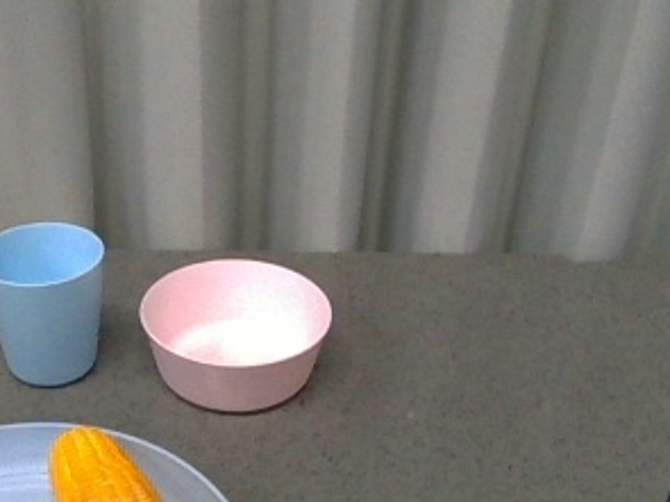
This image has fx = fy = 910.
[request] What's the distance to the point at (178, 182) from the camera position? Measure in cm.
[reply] It's roughly 70.7cm from the lens.
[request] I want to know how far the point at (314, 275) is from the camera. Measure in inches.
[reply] It's about 27.6in away.
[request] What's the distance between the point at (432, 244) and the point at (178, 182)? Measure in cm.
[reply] 21.4cm
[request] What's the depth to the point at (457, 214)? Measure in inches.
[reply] The camera is 29.3in from the point at (457, 214).
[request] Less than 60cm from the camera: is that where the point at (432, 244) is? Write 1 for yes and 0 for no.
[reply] 0
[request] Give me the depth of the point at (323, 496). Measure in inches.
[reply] 19.2in from the camera.
